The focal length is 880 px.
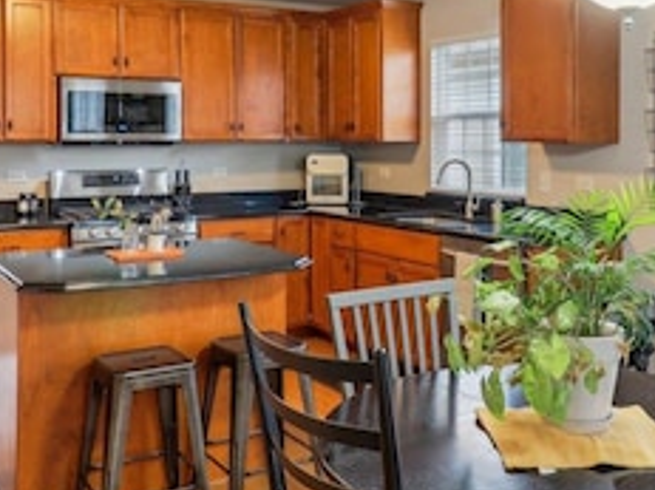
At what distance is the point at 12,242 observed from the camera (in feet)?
16.5

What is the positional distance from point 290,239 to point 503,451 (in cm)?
435

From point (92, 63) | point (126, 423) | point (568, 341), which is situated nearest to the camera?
point (568, 341)

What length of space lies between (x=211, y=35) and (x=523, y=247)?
2.81m

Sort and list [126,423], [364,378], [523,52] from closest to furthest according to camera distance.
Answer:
[364,378], [126,423], [523,52]

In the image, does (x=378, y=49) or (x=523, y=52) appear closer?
(x=523, y=52)

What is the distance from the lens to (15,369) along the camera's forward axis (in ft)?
10.5

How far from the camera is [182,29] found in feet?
18.7

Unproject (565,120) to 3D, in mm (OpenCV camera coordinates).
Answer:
(1191, -630, 4276)

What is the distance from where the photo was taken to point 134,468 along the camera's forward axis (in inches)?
137

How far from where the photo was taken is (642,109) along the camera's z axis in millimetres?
4167

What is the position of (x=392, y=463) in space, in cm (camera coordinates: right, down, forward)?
(10, 33, 139)

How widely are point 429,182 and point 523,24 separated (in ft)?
5.44

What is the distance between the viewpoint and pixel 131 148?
19.6 ft

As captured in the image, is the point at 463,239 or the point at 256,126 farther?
the point at 256,126

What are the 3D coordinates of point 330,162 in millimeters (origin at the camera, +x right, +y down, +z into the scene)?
(28, -620, 6392)

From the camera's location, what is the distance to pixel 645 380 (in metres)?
2.36

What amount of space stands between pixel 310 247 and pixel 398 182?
0.80 meters

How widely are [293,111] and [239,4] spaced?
850 millimetres

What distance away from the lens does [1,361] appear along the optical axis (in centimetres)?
345

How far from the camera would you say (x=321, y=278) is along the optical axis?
6.10m

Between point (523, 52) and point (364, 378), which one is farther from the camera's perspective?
point (523, 52)

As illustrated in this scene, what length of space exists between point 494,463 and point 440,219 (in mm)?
3773
